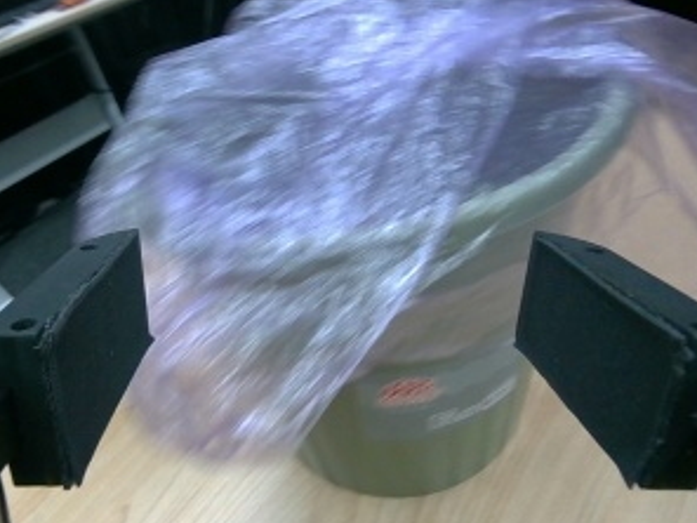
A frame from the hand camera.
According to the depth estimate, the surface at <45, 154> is 1784 millimetres from the camera.
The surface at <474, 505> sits 280 millimetres from the camera.
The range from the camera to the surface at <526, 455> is 298 millimetres.
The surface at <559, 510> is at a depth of 274 millimetres.
